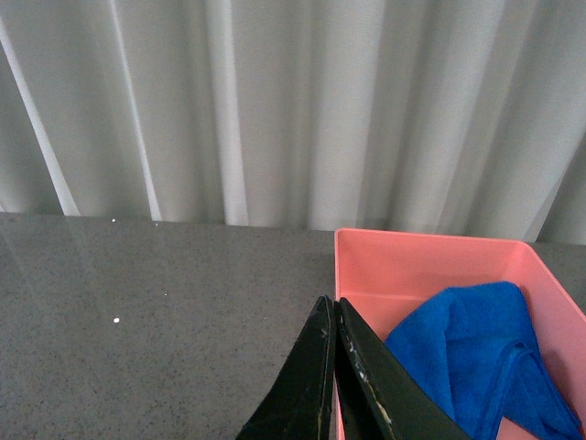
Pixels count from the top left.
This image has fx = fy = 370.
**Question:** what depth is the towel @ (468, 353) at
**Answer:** 37.4 cm

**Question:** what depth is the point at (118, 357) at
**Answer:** 42.5 cm

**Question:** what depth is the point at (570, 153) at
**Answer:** 53.2 cm

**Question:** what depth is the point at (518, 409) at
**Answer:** 35.4 cm

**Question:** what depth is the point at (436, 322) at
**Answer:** 39.1 cm

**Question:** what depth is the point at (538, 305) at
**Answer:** 42.0 cm

